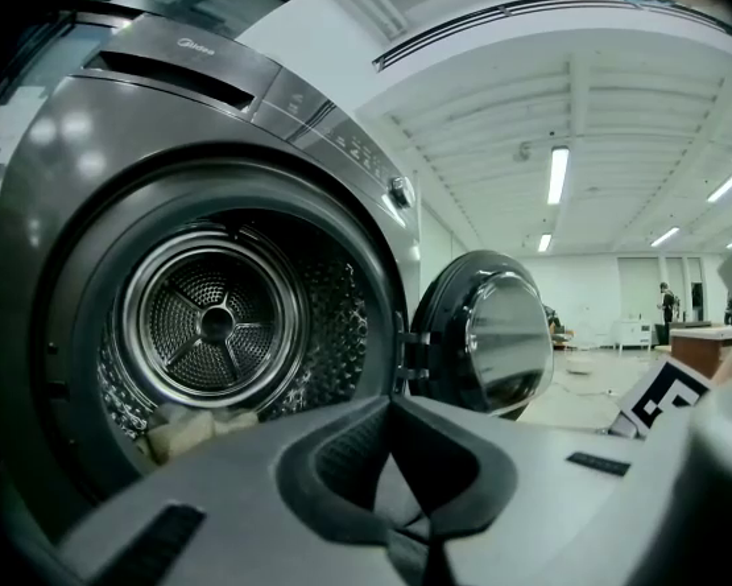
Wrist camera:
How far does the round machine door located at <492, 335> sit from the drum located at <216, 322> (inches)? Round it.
Roughly 28 inches in a straight line.
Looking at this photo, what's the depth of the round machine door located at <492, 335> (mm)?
Its depth is about 349 millimeters.
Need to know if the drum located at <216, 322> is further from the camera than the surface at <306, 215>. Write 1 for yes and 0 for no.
1
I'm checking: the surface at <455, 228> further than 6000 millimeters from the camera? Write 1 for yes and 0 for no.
0
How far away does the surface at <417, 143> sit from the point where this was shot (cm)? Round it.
About 206 centimeters from the camera.
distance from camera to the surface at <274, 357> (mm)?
About 636 millimeters.
